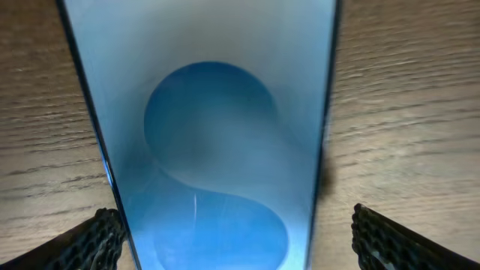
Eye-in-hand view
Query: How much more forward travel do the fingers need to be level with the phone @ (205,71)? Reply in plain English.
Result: The forward offset of the phone from the gripper's fingertips along the approach axis is 0.9cm.
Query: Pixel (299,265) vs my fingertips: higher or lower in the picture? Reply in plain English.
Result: Pixel (299,265) is lower in the picture.
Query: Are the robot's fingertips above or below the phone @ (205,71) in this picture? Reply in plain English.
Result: In the picture, the robot's fingertips are below the phone @ (205,71).
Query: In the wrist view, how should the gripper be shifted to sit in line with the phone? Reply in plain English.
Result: In its own frame, the gripper should go toward the phone by 1.0cm left and 5.6cm up.
